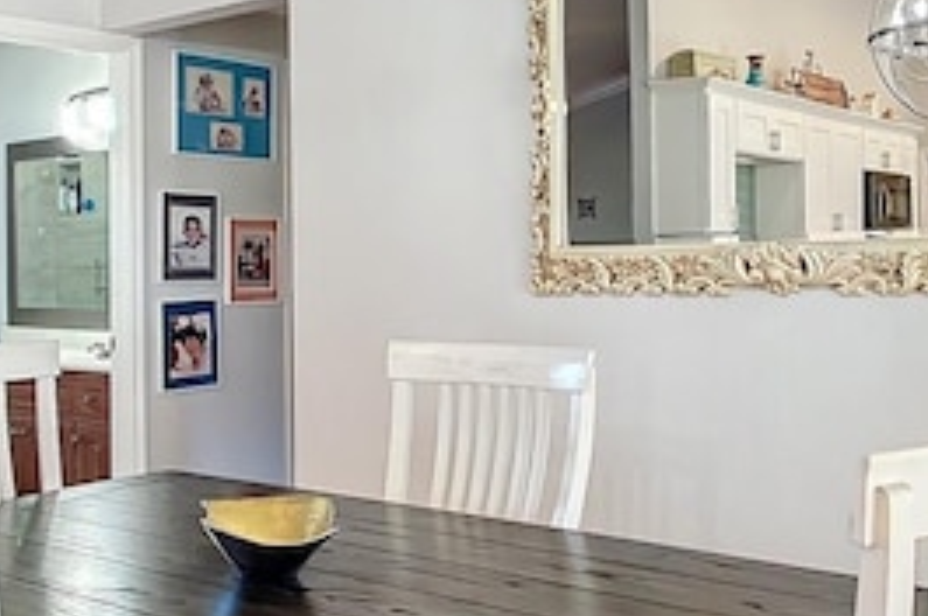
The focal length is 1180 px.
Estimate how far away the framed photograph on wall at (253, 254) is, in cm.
501.6
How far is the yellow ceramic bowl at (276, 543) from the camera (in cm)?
177.4
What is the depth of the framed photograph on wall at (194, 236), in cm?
470.3
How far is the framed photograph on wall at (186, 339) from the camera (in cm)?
471.1
